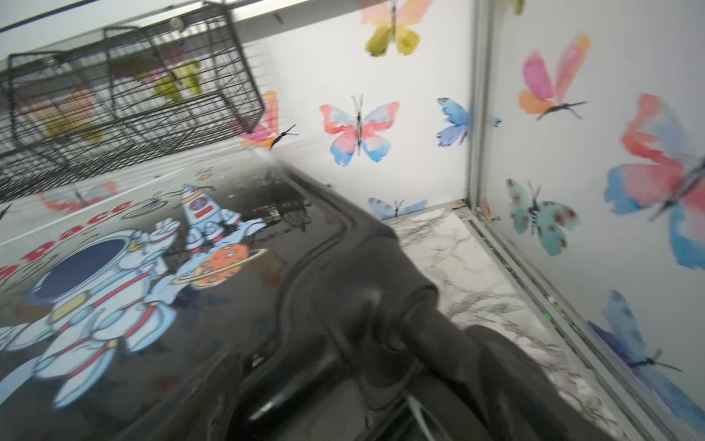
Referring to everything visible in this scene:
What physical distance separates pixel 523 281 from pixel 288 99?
0.474 meters

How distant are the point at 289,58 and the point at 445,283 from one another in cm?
41.3

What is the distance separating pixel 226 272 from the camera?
0.508 ft

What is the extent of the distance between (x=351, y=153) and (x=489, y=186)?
286 mm

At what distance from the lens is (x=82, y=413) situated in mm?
108

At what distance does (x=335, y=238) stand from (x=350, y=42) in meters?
0.349

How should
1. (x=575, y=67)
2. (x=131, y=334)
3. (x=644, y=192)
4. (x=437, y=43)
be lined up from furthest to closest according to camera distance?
(x=437, y=43) → (x=575, y=67) → (x=644, y=192) → (x=131, y=334)

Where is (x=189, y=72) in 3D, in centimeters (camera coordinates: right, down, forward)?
(-24.3, -20.3, 36.5)

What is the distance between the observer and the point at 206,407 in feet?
0.222

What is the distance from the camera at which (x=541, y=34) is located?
31.2 centimetres

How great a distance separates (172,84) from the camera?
1.223ft

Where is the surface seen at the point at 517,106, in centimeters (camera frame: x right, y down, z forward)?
(25.3, -16.3, 38.1)

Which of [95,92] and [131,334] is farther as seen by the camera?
[95,92]

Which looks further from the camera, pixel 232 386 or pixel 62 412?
pixel 62 412

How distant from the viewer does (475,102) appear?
0.432 m

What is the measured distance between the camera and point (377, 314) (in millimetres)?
123

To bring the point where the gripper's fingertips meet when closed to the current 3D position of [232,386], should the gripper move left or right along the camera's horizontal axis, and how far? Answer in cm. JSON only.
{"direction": "left", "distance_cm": 4.0}

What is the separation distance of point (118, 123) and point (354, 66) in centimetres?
37.9

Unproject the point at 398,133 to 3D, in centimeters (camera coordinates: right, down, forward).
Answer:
(8.6, -15.3, 47.3)

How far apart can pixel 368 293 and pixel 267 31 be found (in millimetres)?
401

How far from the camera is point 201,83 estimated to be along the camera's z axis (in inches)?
14.65

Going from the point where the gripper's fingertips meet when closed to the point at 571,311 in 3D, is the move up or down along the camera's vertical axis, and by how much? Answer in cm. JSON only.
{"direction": "down", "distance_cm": 7.1}

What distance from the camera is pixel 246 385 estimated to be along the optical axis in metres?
0.089

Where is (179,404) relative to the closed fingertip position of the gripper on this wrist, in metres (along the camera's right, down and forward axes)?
(-0.044, -0.008, -0.034)

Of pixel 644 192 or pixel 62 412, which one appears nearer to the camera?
pixel 62 412

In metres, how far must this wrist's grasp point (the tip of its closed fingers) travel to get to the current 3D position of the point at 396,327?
0.033

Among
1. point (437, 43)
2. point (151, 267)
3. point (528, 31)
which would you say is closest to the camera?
point (151, 267)
